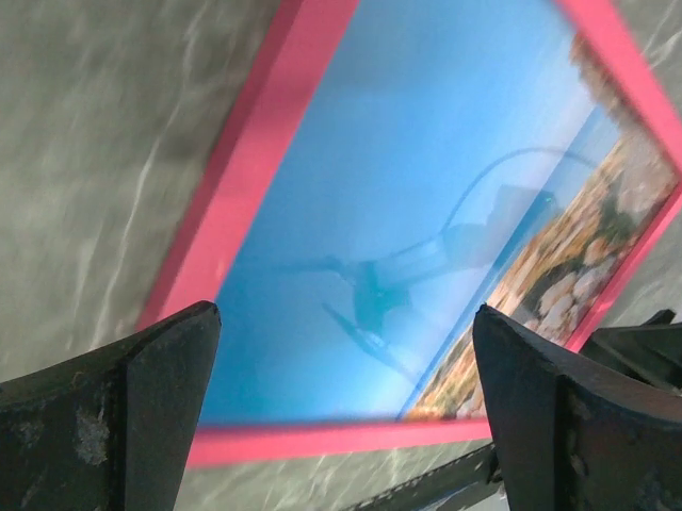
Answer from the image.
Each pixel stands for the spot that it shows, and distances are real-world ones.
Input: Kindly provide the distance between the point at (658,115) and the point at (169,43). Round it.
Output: ~15 in
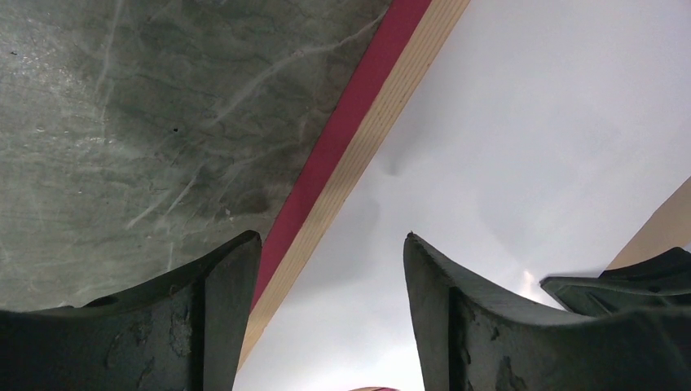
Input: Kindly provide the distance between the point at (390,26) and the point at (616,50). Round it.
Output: ~6 in
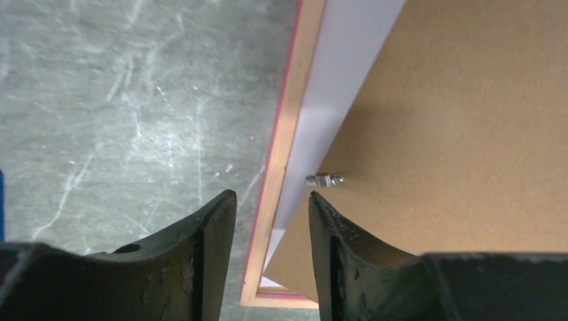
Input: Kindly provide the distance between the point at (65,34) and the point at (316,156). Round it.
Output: ~8 in
